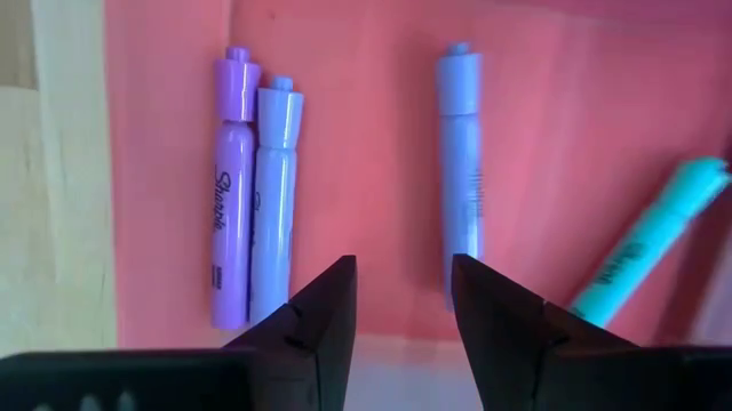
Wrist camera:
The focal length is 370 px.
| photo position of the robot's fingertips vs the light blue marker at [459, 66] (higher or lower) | lower |
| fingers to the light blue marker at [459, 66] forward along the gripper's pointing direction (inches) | 2.5 |
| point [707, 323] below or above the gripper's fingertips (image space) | below |
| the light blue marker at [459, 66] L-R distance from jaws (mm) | right by 24 |
